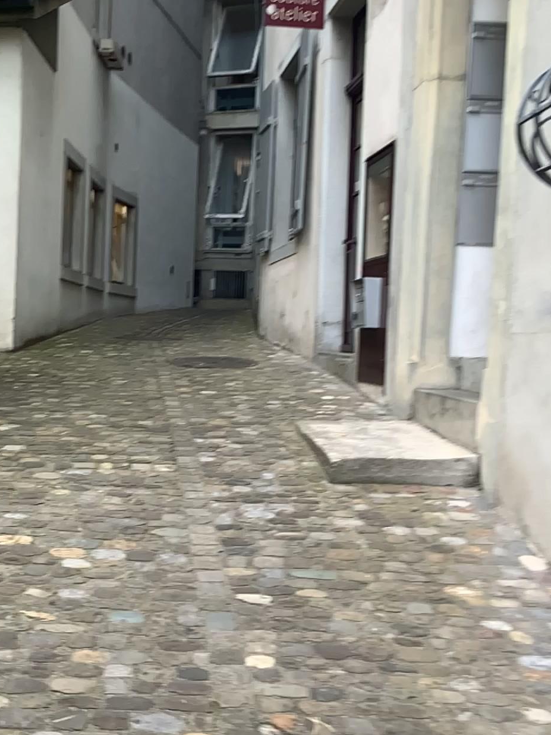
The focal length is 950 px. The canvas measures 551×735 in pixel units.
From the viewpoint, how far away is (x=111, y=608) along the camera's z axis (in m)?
2.82

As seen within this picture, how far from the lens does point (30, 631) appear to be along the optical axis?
263cm

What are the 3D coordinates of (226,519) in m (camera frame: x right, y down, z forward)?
(-0.19, 0.59, 3.65)

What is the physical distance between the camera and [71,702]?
2.30 metres

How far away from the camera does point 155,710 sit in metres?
2.29

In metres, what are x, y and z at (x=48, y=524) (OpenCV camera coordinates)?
(-0.83, 0.57, 3.43)

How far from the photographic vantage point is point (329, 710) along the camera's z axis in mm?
2367

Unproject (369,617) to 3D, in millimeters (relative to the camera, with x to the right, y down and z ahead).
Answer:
(287, 766, 2916)

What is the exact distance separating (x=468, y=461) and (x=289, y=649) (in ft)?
5.85

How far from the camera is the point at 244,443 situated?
15.5 ft

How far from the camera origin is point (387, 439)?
4.55m

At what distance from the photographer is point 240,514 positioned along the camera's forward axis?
371 centimetres

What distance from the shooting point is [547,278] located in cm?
350
